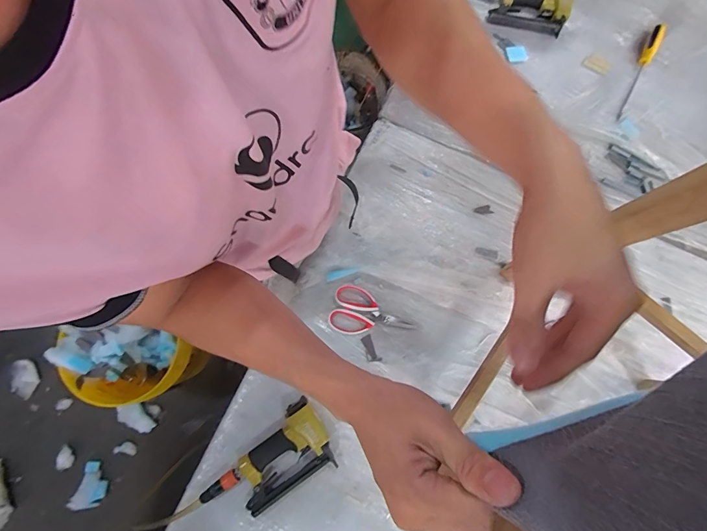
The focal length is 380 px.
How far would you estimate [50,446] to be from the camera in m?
1.28

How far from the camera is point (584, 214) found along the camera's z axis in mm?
225

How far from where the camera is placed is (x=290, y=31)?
23.6cm

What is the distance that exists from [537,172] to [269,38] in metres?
0.18

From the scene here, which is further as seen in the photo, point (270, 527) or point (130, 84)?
point (270, 527)

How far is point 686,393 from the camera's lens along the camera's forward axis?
0.17 metres

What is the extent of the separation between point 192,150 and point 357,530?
0.74 meters

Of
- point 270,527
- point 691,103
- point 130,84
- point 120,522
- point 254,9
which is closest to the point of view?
point 130,84

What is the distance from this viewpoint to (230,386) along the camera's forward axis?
1.30m

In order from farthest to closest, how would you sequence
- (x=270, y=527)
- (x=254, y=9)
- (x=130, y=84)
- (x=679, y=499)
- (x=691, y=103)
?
(x=691, y=103) → (x=270, y=527) → (x=254, y=9) → (x=130, y=84) → (x=679, y=499)

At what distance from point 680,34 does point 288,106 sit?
1179mm

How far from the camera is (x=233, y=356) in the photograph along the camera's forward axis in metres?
0.35

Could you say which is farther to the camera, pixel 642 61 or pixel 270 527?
pixel 642 61

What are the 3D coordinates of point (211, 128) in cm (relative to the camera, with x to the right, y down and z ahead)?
(-8.6, -8.3, 22.8)

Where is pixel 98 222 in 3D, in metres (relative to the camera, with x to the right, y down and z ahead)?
(-0.146, -0.024, 0.216)

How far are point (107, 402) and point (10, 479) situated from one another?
0.66 meters

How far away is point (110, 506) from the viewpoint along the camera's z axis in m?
1.28

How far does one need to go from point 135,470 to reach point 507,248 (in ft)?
4.44

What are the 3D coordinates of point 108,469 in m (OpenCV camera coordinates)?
(-0.825, 0.685, 1.273)

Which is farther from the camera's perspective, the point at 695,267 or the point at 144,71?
the point at 695,267

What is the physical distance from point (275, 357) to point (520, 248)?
20.9cm

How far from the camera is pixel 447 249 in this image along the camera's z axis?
806 millimetres

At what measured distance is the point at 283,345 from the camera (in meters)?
0.32
